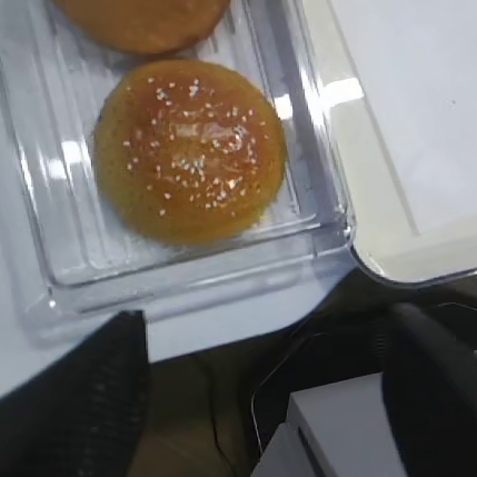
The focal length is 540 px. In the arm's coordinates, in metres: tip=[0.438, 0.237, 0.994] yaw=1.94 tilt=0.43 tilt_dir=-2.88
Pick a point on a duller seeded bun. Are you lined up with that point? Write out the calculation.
Duller seeded bun: at (189, 151)
Where the gripper would land: (245, 311)
Error right in the picture ≈ -0.024 m
Error up in the picture ≈ 0.069 m
Picture right, in the arm's axes = (cos(yaw), sin(yaw)) = (cos(1.94), sin(1.94)) = (-0.361, 0.933)
Picture up, in the arm's axes = (-sin(yaw), cos(yaw)) = (-0.933, -0.361)
Move = error right · picture right + error up · picture up = -0.024 · (-0.361, 0.933) + 0.069 · (-0.933, -0.361) = (-0.056, -0.047) m
New position = tip + move = (0.438, 0.237) + (-0.056, -0.047) = (0.382, 0.190) m
Distance to move = √((-0.056)² + (-0.047)²) = 0.073 m
Lined up (within 0.02 m)? 0.073 ≥ 0.02, so no
